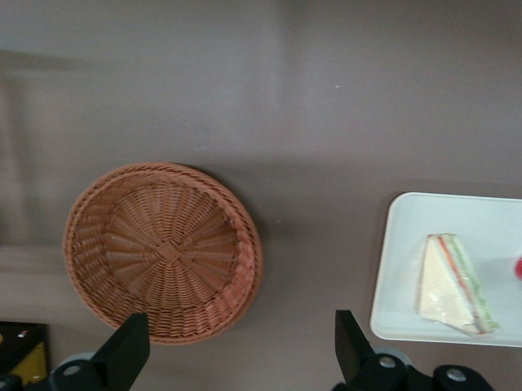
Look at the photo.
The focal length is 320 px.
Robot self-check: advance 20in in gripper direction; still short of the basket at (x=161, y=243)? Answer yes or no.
no

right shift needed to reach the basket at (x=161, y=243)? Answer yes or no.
no

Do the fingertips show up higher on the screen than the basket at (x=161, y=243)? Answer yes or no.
no

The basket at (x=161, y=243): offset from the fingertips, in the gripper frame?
5.9in to the left / 3.0in down / 13.4in forward

